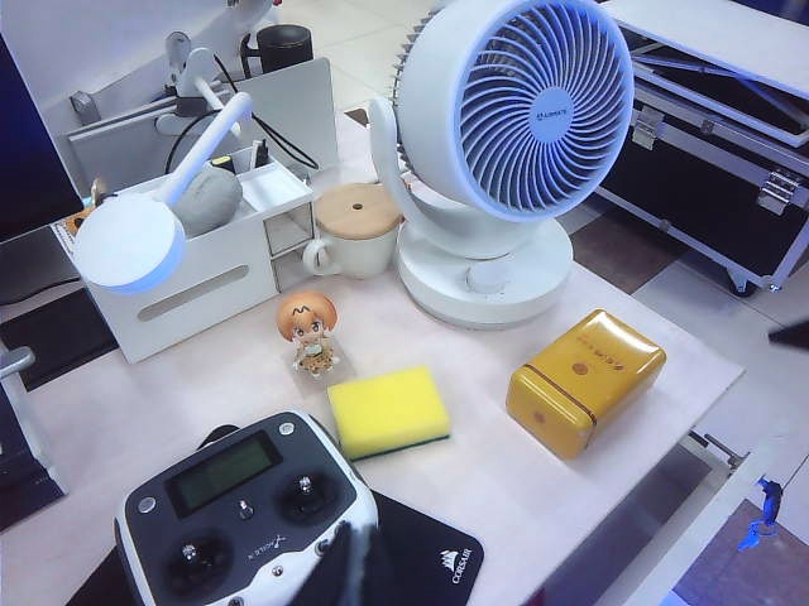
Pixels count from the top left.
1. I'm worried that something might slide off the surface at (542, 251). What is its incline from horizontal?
2 deg.
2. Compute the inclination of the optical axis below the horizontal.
45 deg.
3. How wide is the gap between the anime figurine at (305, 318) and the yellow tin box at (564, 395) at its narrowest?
169 millimetres.
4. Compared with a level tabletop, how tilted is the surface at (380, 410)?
1 deg.
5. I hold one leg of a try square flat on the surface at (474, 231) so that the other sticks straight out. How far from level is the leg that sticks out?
57 deg.
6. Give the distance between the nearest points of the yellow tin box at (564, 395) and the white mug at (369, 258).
220 millimetres.
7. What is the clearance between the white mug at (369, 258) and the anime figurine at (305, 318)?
100 millimetres.
